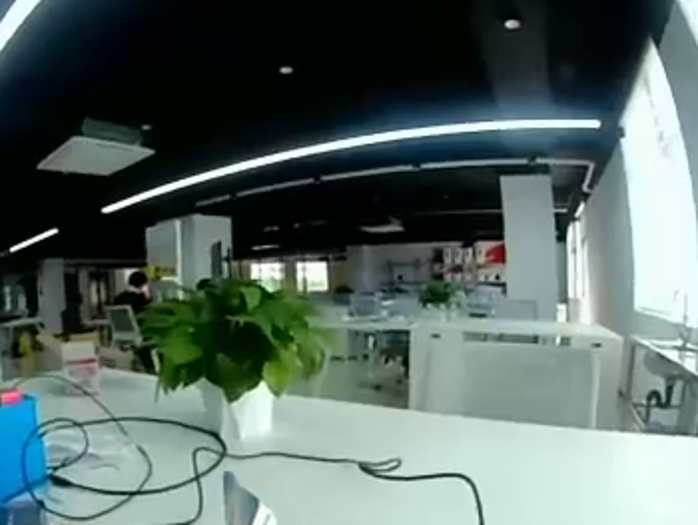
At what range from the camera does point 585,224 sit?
5.377 meters

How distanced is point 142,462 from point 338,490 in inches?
13.50

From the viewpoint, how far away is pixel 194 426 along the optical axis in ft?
2.629

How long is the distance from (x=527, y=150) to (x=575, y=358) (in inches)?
173.27

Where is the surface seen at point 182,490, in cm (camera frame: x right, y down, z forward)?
(-23.5, 32.5, 50.9)

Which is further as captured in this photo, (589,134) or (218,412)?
(589,134)

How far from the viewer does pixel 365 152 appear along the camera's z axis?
188.73 inches

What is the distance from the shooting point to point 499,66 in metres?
2.921

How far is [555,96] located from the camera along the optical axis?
3.222 meters

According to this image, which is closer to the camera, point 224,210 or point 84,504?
point 84,504

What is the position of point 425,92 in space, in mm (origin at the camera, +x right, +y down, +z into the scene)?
(699, -1477, 3415)

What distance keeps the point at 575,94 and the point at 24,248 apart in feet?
21.458

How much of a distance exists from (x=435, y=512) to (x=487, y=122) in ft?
12.517

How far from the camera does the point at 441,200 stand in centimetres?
545.3

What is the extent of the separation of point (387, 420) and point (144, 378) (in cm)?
86.9

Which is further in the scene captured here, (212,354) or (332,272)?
(332,272)

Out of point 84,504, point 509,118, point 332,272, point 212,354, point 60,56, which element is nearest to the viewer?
point 84,504

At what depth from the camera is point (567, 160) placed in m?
4.576

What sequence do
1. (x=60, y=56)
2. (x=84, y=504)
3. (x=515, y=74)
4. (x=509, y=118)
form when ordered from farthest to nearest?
1. (x=509, y=118)
2. (x=515, y=74)
3. (x=60, y=56)
4. (x=84, y=504)

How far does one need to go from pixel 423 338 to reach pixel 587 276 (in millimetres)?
3418

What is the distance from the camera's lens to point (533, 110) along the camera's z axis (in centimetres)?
350.3

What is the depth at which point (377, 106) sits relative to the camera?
12.019 ft

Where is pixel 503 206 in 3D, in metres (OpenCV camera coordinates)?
(1.918, -0.753, 4.992)
